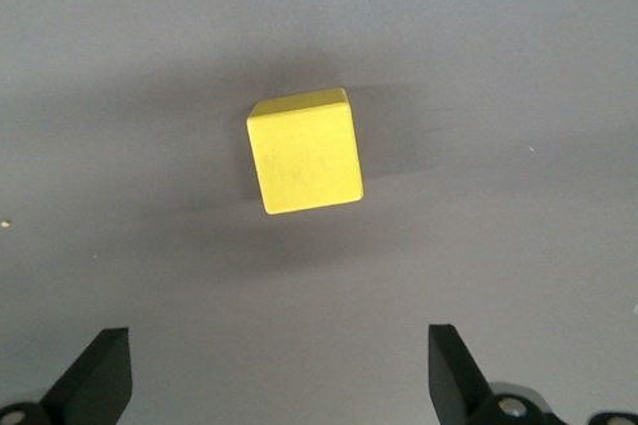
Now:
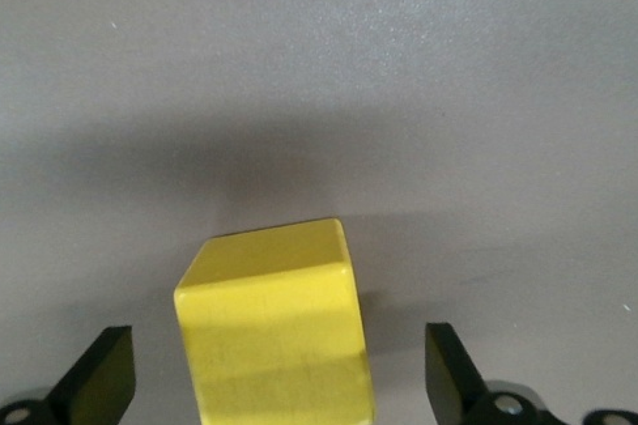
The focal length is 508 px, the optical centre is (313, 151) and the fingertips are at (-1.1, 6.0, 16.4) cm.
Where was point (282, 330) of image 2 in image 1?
[309, 143]
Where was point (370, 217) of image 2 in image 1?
[364, 87]
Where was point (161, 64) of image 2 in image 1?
out of view
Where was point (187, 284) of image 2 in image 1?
[254, 115]
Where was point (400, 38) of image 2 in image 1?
out of view
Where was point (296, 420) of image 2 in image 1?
[316, 195]
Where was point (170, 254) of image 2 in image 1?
[235, 110]
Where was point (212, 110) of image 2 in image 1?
[261, 16]
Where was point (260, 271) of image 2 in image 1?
[296, 109]
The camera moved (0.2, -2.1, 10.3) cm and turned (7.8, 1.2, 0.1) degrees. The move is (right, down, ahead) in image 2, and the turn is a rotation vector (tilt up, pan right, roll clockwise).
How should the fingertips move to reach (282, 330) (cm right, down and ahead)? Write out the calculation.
Same point in image 1: (309, 143)
Lens distortion: small
Without the rotation = (309, 143) rotated by (-7.8, -1.2, -0.1) degrees = (298, 212)
Parallax in y = 212 − 330 = -118 px
Pixels from centre = 212 − 151 = 61 px
Depth = (focal length × move down − pixels from centre × move ahead) / parallax = (508 × (-2.1) − 61 × 10.3) / (-118) = (-1066.8 − 628.3) / (-118) = -1695.1 / (-118) = 14.4 cm
Right of the camera = (x − centre x) × depth / focal length = (282 − 313) × 14.4 / 508 = -0.9 cm
Down from the camera = (y − centre y) × depth / focal length = (330 − 151) × 14.4 / 508 = 5.1 cm
Offset = (right, down, depth) − fingertips = (-0.9, 5.1, 14.4) − (-1.1, 6.0, 16.4) = (0.2, -0.9, -2.0) cm
Would the fingertips close on that exact spot? maybe
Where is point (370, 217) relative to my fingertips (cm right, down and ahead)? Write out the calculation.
Same point in image 1: (364, 87)
Lens distortion: small
Without the rotation = (364, 87) rotated by (-7.8, -1.2, -0.1) degrees = (353, 156)
Parallax in y = 156 − 217 = -61 px
Pixels from centre = 156 − 151 = 5 px
Depth = (focal length × move down − pixels from centre × move ahead) / parallax = (508 × (-2.1) − 5 × 10.3) / (-61) = (-1066.8 − 51.5) / (-61) = -1118.3 / (-61) = 18.3 cm
Right of the camera = (x − centre x) × depth / focal length = (370 − 313) × 18.3 / 508 = 2.1 cm
Down from the camera = (y − centre y) × depth / focal length = (217 − 151) × 18.3 / 508 = 2.4 cm
Offset = (right, down, depth) − fingertips = (2.1, 2.4, 18.3) − (-1.1, 6.0, 16.4) = (3.2, -3.6, 1.9) cm
Would the fingertips close on that exact spot? no
